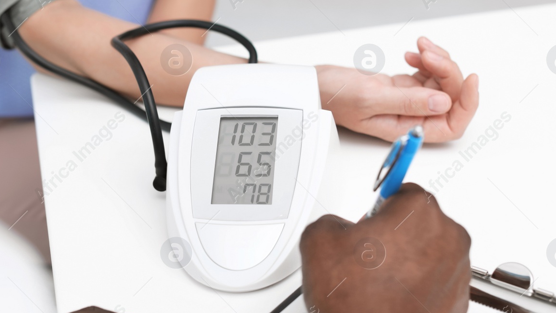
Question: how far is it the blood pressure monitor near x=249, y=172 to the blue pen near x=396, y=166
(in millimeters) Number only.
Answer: 97

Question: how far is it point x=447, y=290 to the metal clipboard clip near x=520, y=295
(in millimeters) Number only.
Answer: 55

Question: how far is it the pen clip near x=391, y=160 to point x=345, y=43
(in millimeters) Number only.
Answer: 304

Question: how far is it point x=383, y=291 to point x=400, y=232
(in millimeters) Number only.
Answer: 38

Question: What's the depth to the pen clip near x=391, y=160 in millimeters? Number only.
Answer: 486

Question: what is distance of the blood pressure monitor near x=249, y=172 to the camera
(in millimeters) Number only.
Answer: 528

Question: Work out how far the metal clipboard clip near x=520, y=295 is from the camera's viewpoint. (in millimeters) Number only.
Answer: 489

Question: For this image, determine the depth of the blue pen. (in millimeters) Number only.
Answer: 481

